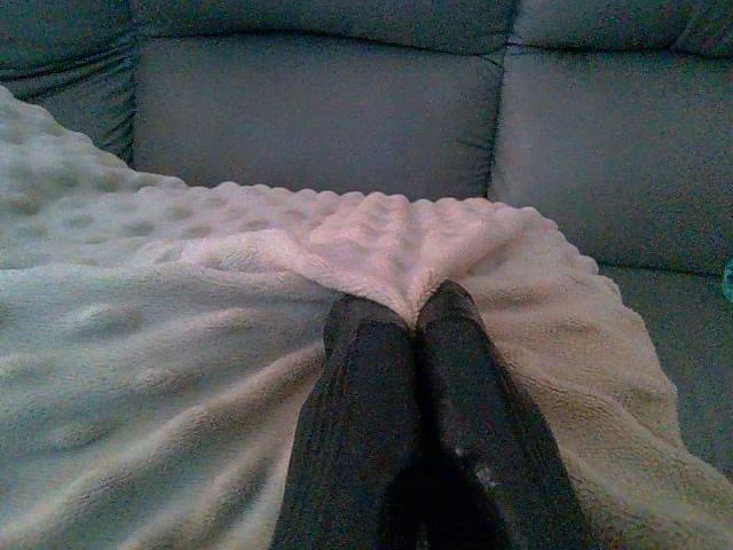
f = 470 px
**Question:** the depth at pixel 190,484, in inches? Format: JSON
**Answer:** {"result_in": 3.3}

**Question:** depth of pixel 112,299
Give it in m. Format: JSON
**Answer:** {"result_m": 0.102}

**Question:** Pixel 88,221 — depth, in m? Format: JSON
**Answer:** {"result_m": 0.156}

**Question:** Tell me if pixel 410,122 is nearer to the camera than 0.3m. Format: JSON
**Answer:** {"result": false}

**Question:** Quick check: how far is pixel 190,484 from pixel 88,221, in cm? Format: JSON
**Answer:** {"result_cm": 11.1}

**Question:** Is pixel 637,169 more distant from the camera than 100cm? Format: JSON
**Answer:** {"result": false}

